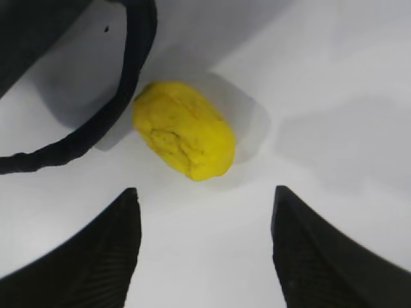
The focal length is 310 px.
<question>Which way is the yellow lemon at (184, 130) from the gripper, left or right?</question>
<answer>left</answer>
<question>In the approach direction, what's the distance between the fingertips and the yellow lemon at (184, 130)? Use millimetres. Digits only.</question>
<answer>86</answer>
